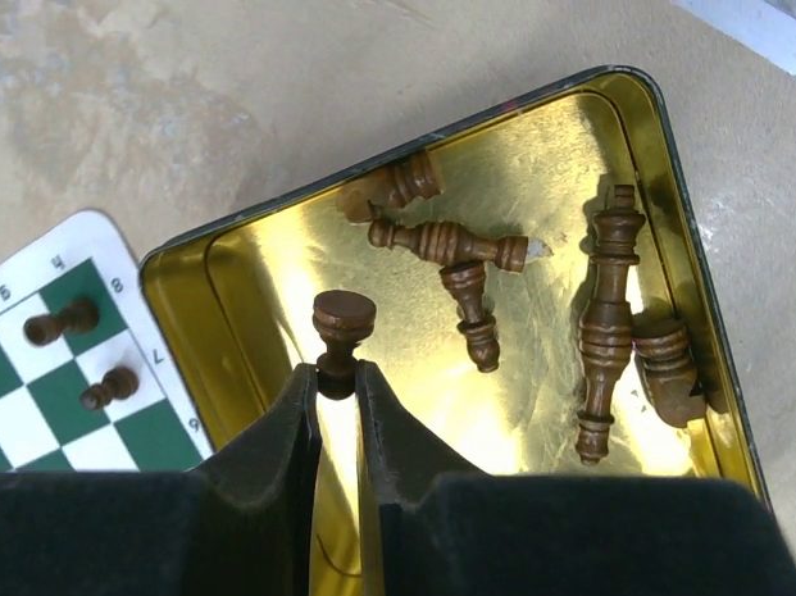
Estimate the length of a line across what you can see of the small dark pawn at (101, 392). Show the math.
Actual span ≈ 2.8 cm
Edges: (81, 403), (136, 375)
Span in the image = √((136 - 81)² + (403 - 375)²) = 62 px
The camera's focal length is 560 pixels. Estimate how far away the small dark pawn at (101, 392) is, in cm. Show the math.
Depth = focal length × actual span / span in the image = 560 × 2.8 / 62 = 25.3 cm
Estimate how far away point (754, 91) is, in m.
0.182
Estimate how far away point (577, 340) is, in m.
0.212
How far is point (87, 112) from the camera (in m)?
0.240
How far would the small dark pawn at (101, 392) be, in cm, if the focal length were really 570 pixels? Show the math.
Depth = focal length × actual span / span in the image = 570 × 2.8 / 62 = 25.7 cm
